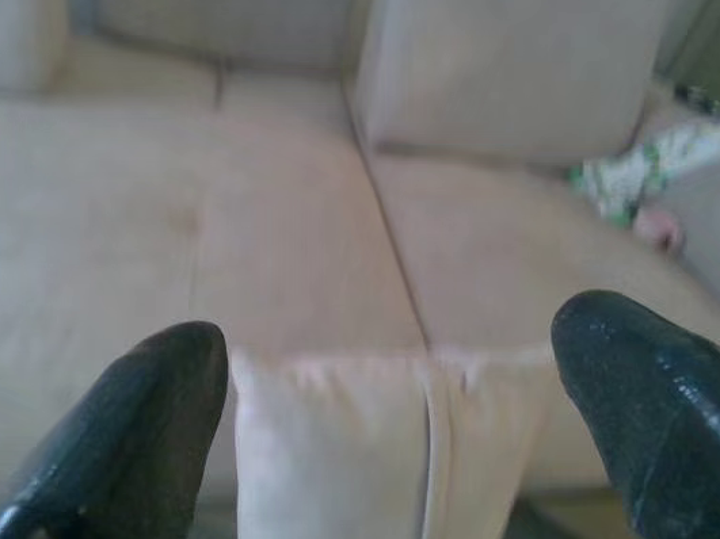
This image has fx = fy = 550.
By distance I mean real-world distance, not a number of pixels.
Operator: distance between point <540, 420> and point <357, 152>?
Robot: Point <357, 152> lies at a distance from point <540, 420> of about 678 mm.
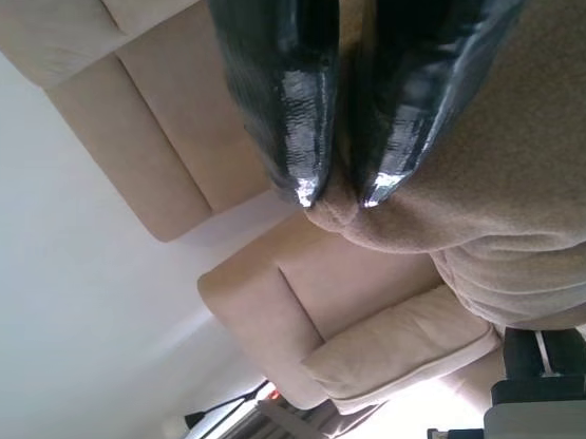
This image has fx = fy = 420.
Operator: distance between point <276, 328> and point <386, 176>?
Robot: Point <386, 176> lies at a distance from point <276, 328> of about 1026 mm.
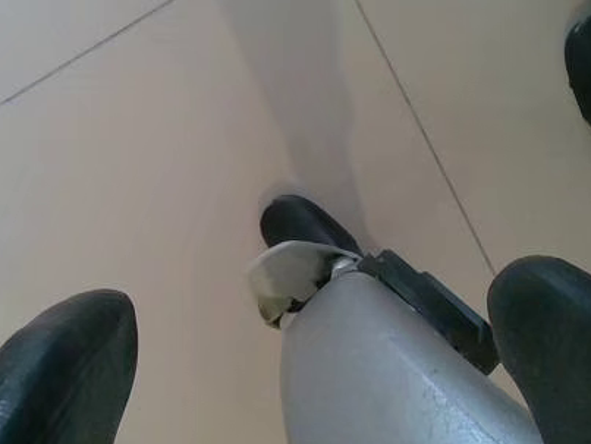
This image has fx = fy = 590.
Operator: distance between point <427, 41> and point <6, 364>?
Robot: Point <6, 364> lies at a distance from point <427, 41> of about 609 mm.
